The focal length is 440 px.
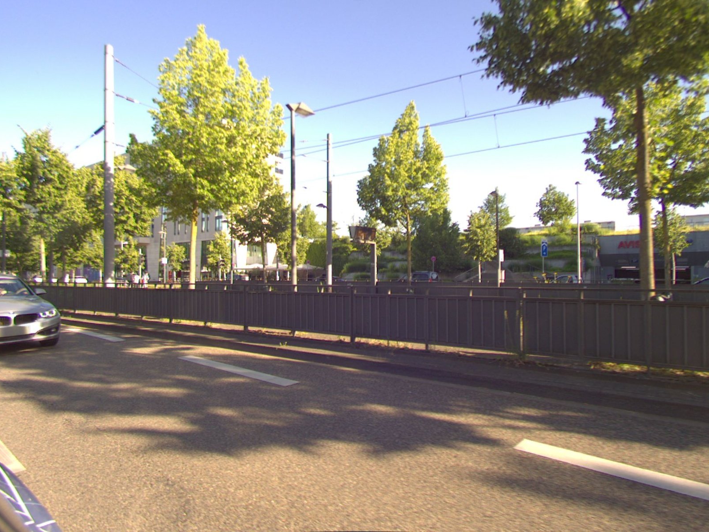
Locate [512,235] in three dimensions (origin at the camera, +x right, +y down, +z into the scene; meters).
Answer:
(17.67, -3.33, 49.31)

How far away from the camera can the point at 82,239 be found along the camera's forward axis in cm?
4625

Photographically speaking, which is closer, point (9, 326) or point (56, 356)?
point (56, 356)

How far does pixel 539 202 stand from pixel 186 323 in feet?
174

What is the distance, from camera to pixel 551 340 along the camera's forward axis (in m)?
5.59

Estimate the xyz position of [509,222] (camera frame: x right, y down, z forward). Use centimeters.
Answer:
(1867, -507, 5288)

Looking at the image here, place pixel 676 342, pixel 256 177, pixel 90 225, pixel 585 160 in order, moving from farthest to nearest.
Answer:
1. pixel 90 225
2. pixel 585 160
3. pixel 256 177
4. pixel 676 342

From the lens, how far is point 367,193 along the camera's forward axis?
67.6ft

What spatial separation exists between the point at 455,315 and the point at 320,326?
266cm

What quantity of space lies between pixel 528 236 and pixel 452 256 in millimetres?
12691

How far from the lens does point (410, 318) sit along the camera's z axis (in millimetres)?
6850

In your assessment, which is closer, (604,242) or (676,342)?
(676,342)

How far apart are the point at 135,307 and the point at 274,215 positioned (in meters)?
13.9

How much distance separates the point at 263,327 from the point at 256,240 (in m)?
19.1

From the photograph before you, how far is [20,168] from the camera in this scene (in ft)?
55.1

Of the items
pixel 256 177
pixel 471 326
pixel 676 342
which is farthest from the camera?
pixel 256 177

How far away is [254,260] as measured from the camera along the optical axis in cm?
7552

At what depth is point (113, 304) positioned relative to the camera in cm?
1285

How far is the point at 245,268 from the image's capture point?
68.4m

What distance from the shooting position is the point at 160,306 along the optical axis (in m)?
11.3

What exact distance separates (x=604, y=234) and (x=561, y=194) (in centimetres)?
779

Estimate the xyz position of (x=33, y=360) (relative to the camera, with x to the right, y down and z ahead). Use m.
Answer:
(-5.71, 1.63, 7.96)

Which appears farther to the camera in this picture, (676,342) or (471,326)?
(471,326)
